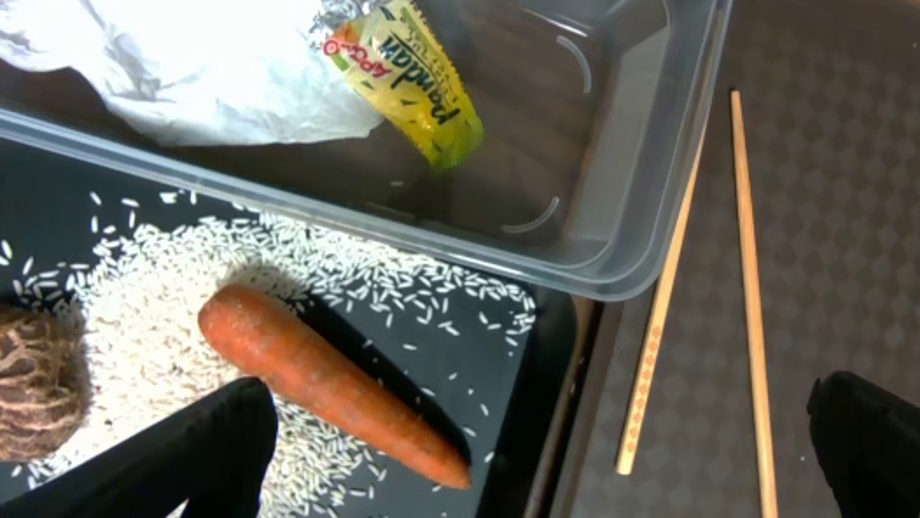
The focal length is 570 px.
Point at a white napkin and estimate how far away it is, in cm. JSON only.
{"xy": [174, 30], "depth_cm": 23.1}
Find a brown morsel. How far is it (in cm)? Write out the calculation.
Pixel: (23, 387)
Opposite edges: (34, 312), (34, 459)
Apparent size = 459 - 312 = 147 px
Real size: about 5.5 cm
Distance from the camera = focal length * real size / apparent size = 570 * 5.5 / 147 = 21.3 cm
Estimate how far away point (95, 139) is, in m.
0.150
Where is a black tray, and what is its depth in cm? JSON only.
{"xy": [504, 396], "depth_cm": 26.8}
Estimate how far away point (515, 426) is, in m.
0.269
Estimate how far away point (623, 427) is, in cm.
28.0
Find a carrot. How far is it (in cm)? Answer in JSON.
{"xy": [331, 412], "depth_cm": 23.0}
